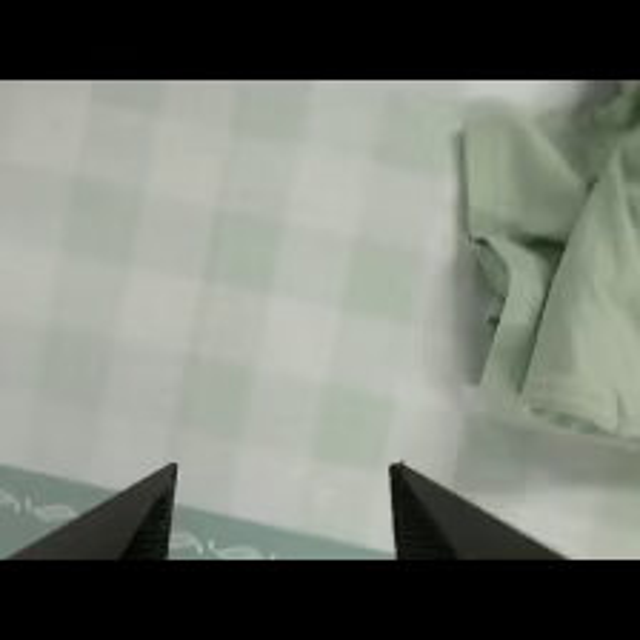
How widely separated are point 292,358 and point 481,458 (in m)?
0.119

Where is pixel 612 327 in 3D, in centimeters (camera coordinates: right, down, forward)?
(14.5, -1.2, 28.4)

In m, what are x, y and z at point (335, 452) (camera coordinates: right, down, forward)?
(0.032, 0.055, 0.367)

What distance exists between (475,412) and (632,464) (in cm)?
9.0

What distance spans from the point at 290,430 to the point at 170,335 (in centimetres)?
8.6

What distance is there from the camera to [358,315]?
0.364m

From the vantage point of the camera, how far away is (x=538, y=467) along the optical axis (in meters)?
0.365

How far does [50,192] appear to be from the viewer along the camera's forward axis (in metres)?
0.365

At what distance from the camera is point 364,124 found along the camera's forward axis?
0.357 metres

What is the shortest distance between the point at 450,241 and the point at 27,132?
241 mm

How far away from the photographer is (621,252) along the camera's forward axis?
29.7 cm

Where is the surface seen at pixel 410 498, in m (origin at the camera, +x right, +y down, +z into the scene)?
(0.035, 0.038, 0.175)

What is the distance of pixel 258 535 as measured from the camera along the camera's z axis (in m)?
0.369

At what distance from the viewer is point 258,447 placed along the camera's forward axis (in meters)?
0.368

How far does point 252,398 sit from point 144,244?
0.346 ft

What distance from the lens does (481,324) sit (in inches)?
14.26

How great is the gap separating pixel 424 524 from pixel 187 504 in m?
0.229

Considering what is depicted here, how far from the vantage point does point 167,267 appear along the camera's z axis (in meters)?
0.366
